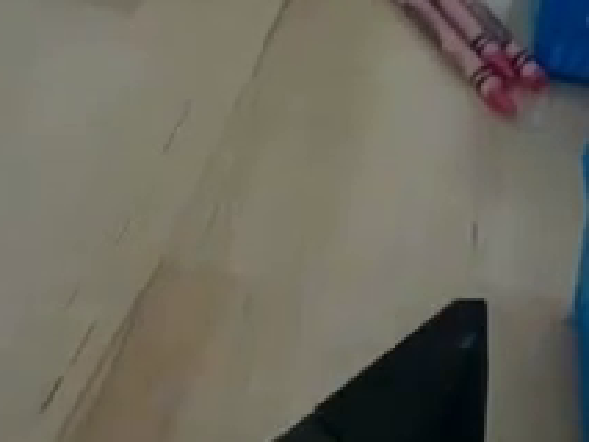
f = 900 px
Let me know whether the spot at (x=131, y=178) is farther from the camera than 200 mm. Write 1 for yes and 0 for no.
1
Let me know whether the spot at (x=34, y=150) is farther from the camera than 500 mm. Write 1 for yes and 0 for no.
0
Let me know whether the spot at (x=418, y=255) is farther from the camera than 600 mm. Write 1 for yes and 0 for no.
0
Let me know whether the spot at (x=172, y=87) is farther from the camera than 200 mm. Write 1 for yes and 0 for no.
1
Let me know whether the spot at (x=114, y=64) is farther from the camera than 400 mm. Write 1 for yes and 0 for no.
0
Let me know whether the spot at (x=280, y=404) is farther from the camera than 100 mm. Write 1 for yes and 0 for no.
1
